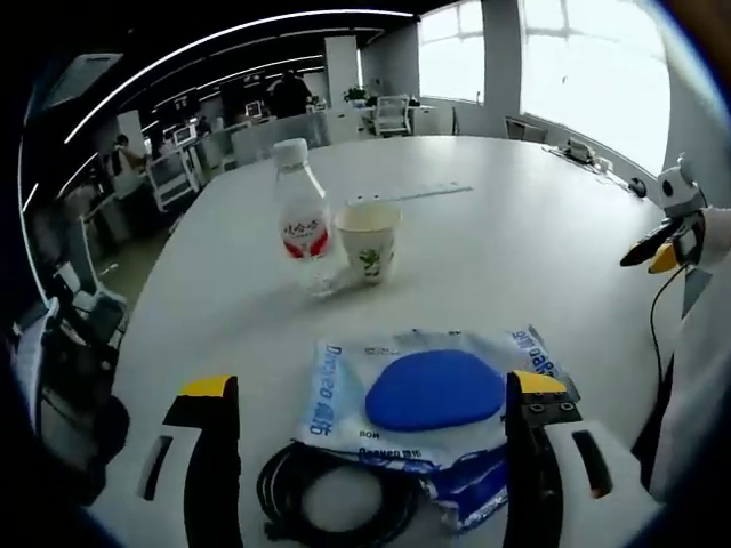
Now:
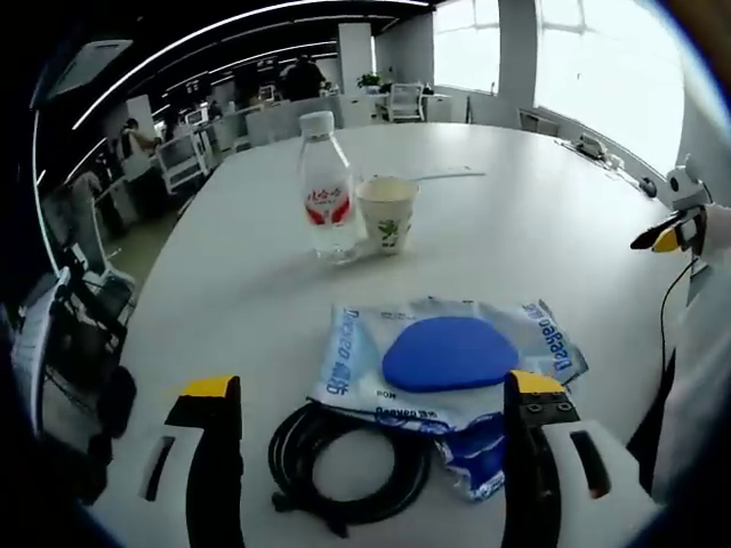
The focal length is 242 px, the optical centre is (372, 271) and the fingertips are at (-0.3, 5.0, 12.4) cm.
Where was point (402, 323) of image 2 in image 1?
[386, 359]
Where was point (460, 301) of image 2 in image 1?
[447, 333]
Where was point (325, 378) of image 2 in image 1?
[308, 419]
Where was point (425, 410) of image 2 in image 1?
[409, 449]
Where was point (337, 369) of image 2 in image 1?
[319, 409]
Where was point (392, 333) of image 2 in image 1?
[375, 370]
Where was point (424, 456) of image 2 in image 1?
[411, 491]
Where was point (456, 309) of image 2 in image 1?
[442, 342]
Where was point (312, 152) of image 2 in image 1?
[286, 182]
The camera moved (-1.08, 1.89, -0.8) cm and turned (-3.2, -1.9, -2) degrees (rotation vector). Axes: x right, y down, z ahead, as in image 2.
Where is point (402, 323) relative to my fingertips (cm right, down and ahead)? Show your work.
In image 1: (386, 359)
Lens distortion: too large to triangulate
Depth ~ 21.4 cm
Right of the camera = (x - centre x) * depth / focal length = (402 - 372) * 21.4 / 242 = 2.7 cm
Down from the camera = (y - centre y) * depth / focal length = (323 - 271) * 21.4 / 242 = 4.6 cm
Offset = (right, down, depth) - fingertips = (2.7, 4.6, 21.4) - (-0.3, 5.0, 12.4) = (3.0, -0.4, 9.0) cm
Is that point where the fingertips would close? no
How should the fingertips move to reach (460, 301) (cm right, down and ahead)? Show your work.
In image 1: (447, 333)
Lens distortion: too large to triangulate
Depth ~ 22.9 cm
Right of the camera ~ 8.8 cm
Down from the camera ~ 3.1 cm
Offset = (right, down, depth) - fingertips = (8.8, 3.1, 22.9) - (-0.3, 5.0, 12.4) = (9.1, -1.9, 10.5) cm
Is that point where the fingertips would close? no
